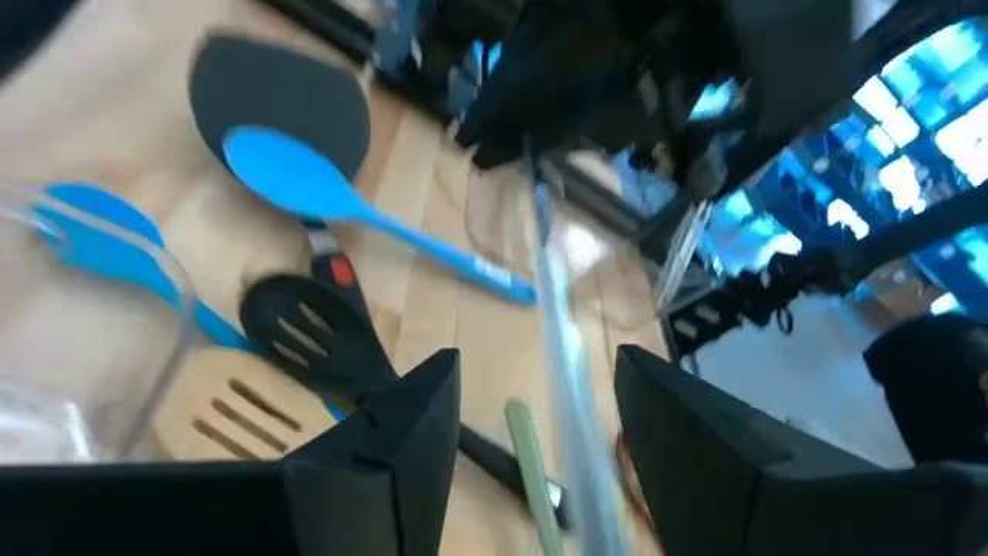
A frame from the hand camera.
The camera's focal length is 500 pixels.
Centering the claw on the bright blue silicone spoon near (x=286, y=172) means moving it 15.2 centimeters to the left and 1.1 centimeters up.
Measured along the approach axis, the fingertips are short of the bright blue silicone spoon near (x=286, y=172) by 24.2 centimeters.
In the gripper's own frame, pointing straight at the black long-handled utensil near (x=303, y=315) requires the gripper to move down.
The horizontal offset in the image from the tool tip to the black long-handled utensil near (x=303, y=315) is 11.9 centimeters to the left.
